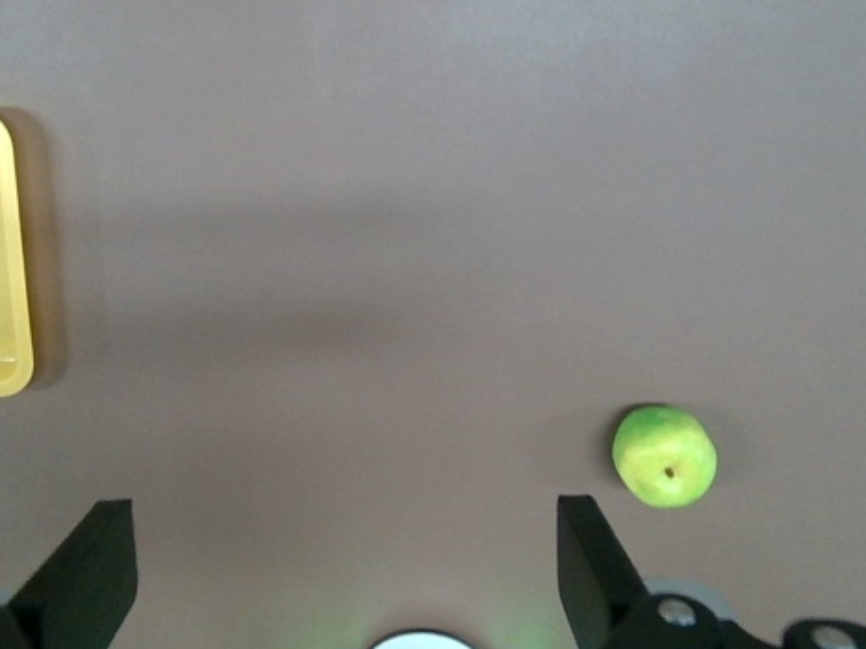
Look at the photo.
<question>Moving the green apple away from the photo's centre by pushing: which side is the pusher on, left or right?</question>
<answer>left</answer>
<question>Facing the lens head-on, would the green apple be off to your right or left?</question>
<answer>left</answer>
